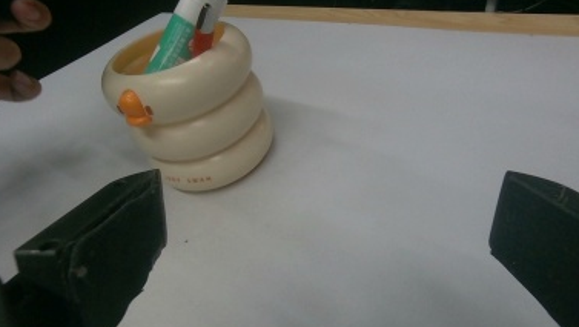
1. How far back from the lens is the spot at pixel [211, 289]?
19.9 cm
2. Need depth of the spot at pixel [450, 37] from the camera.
35.4 cm
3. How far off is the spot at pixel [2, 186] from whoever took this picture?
32.0 cm
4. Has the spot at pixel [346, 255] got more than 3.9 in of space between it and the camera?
Yes
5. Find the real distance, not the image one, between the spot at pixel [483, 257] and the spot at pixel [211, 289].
15.5 cm
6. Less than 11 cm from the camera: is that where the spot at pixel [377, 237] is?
No
